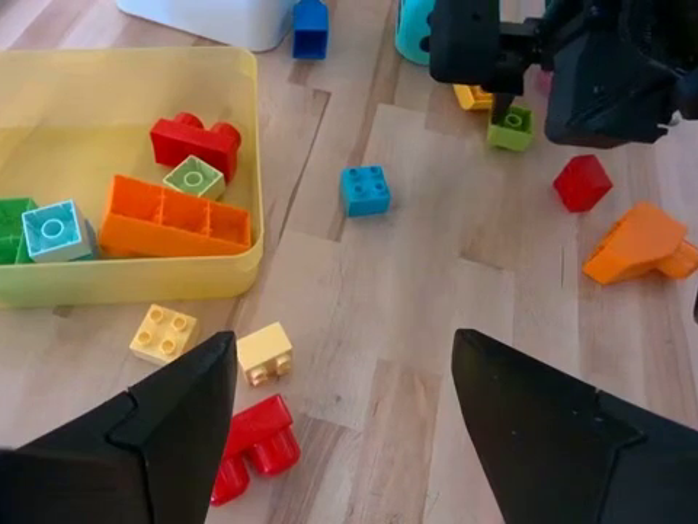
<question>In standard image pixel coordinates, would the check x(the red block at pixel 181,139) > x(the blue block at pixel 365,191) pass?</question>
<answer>no</answer>
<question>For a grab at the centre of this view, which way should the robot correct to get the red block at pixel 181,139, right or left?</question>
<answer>left</answer>
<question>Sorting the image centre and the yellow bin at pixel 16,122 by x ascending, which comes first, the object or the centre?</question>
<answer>the object</answer>
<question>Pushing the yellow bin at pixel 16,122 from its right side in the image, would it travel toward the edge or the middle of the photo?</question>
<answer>the edge</answer>
